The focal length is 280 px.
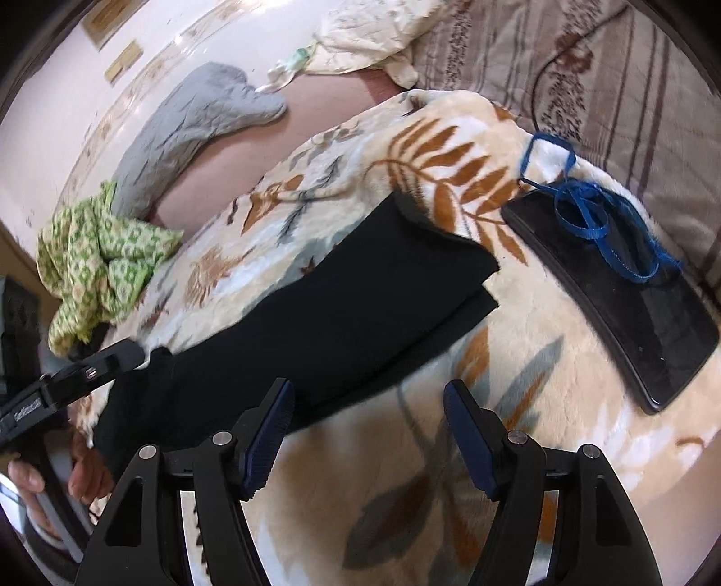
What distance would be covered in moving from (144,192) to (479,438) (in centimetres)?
80.9

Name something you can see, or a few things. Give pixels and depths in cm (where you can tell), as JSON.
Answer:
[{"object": "green patterned cloth", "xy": [94, 261]}, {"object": "blue cord", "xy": [595, 225]}, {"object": "leaf-print blanket", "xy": [450, 149], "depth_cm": 17.2}, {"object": "grey pillow", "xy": [189, 130], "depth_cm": 42.5}, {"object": "black tablet", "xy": [630, 307]}]

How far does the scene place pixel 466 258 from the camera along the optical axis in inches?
4.62

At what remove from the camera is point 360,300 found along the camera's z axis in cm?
15.4

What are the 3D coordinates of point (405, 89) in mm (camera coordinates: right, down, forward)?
(87, -506, 482)

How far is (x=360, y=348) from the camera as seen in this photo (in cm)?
14.1

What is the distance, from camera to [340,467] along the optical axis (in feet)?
0.42

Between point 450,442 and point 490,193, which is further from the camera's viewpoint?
point 490,193

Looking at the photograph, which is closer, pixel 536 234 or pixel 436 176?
pixel 536 234

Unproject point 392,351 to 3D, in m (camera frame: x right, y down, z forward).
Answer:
(0.012, 0.020, 0.133)

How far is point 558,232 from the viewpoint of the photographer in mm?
133

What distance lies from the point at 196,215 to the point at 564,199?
2.436 ft

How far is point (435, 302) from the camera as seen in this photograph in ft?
0.41

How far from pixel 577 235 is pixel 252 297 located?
0.910 feet

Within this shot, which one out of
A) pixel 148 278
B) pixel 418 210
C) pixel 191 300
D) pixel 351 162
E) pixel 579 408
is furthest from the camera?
pixel 148 278

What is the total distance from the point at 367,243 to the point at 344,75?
22.02 inches

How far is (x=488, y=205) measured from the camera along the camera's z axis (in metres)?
0.17

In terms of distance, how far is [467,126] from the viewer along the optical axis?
17.0 centimetres
